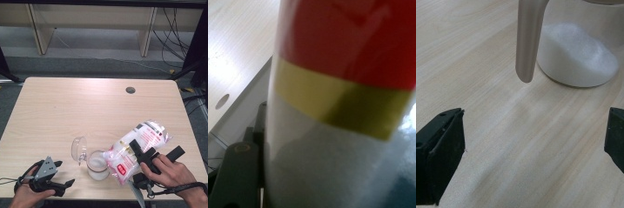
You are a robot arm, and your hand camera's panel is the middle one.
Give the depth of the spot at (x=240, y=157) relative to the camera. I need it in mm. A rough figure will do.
Approximately 71 mm.
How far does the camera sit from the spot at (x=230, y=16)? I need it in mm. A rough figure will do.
Approximately 300 mm.
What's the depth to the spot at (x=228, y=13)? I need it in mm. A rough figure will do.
Approximately 290 mm.
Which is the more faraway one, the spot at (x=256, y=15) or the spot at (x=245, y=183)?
The spot at (x=256, y=15).
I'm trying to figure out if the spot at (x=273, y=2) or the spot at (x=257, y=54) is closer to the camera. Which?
The spot at (x=273, y=2).
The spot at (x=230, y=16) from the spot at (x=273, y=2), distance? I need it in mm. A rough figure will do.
Approximately 133 mm.
